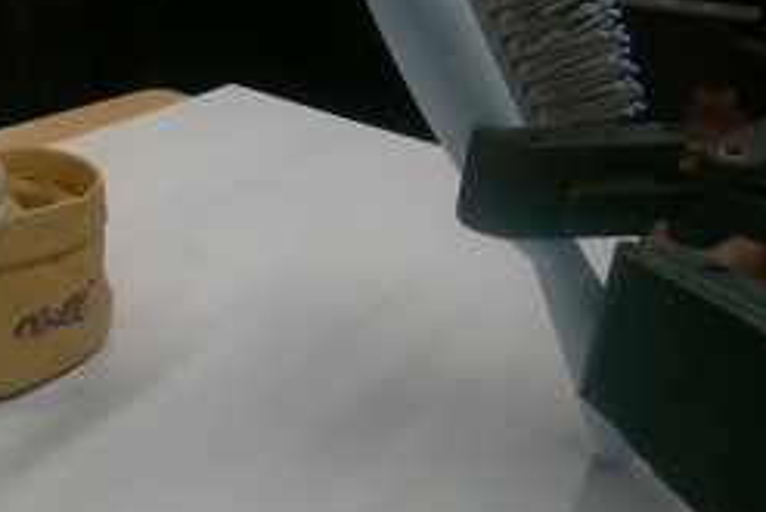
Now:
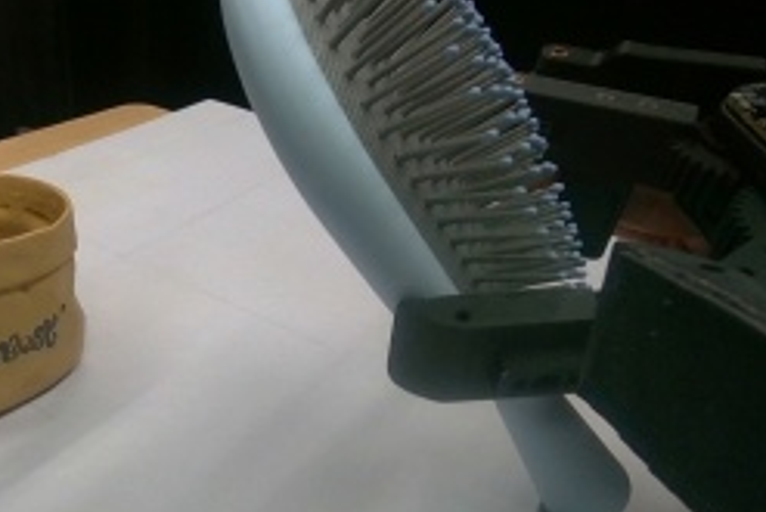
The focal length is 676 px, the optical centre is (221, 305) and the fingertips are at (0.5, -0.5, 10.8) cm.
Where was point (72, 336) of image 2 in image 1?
[101, 312]
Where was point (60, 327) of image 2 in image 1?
[89, 302]
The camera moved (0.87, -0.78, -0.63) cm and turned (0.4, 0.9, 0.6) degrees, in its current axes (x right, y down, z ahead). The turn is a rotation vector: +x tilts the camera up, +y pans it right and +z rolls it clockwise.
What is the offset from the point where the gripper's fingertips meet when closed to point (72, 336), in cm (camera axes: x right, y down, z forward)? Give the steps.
Match in image 1: (101, 312)
Lens distortion: small
Without the rotation = (101, 312) rotated by (-0.4, -0.9, -0.6) degrees = (90, 318)
Shift in x = 90 - 72 = 18 px
Pixels from centre = 90 - 221 = -131 px
Depth = (focal length · move right - pixels from centre · move ahead) / shift = (676 · 0.87 - (-131) · (-0.63)) / 18 = (588.12 - 82.53) / 18 = 505.59 / 18 = 28.1 cm
Right of the camera = (x - centre x) · depth / focal length = (72 - 221) · 28.1 / 676 = -6.2 cm
Down from the camera = (y - centre y) · depth / focal length = (336 - 305) · 28.1 / 676 = 1.3 cm
Offset = (right, down, depth) - fingertips = (-6.2, 1.3, 28.1) - (0.5, -0.5, 10.8) = (-6.7, 1.8, 17.3) cm
Between the fingers? no
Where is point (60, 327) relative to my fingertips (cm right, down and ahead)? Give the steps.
Match in image 1: (89, 302)
Lens distortion: small
Without the rotation = (89, 302) rotated by (-0.4, -0.9, -0.6) degrees = (78, 308)
Shift in y = 308 - 327 = -19 px
Pixels from centre = 308 - 305 = 3 px
Depth = (focal length · move down - pixels from centre · move ahead) / shift = (676 · (-0.78) - 3 · (-0.63)) / (-19) = (-527.28 - (-1.89)) / (-19) = -525.39 / (-19) = 27.7 cm
Right of the camera = (x - centre x) · depth / focal length = (60 - 221) · 27.7 / 676 = -6.6 cm
Down from the camera = (y - centre y) · depth / focal length = (327 - 305) · 27.7 / 676 = 0.9 cm
Offset = (right, down, depth) - fingertips = (-6.6, 0.9, 27.7) - (0.5, -0.5, 10.8) = (-7.1, 1.4, 16.9) cm
Between the fingers? no
